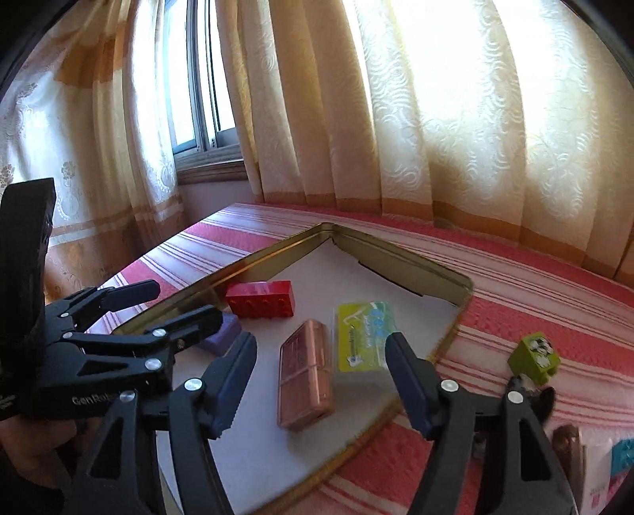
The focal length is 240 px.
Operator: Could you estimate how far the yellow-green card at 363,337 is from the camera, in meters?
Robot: 0.171 meters
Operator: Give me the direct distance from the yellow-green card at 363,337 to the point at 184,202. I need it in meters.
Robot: 0.910 meters
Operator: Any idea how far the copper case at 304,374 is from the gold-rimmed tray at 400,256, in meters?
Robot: 0.153 meters
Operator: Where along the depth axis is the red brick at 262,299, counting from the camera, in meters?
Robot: 0.219 meters
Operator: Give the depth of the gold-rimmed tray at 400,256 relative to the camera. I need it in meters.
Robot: 0.238 meters
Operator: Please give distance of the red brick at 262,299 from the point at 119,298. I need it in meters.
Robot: 0.131 meters
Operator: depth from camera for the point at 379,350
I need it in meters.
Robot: 0.160 meters
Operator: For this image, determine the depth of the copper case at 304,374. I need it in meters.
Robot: 0.147 meters
